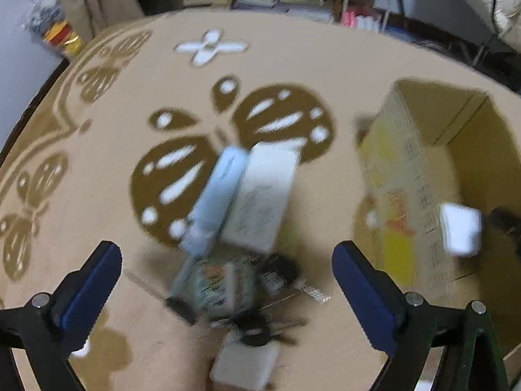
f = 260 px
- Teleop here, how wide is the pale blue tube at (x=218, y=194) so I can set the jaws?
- 2.9 cm
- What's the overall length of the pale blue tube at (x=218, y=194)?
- 11.7 cm
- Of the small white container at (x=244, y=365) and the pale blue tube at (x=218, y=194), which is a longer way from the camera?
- the pale blue tube
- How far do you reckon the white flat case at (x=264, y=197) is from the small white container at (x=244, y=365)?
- 15.6 cm
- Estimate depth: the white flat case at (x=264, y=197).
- 24.9 cm
